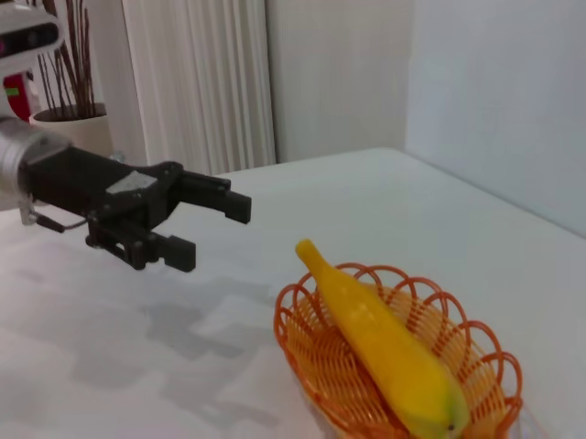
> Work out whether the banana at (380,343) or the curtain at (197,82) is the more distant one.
Of the banana at (380,343) and the curtain at (197,82), the one farther from the camera is the curtain.
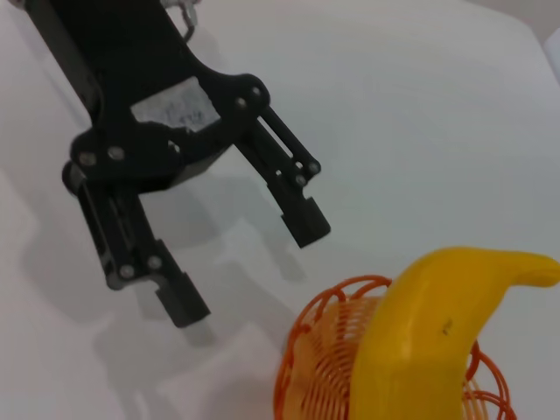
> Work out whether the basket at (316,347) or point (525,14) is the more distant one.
Of the basket at (316,347) and point (525,14), the one farther from the camera is point (525,14).
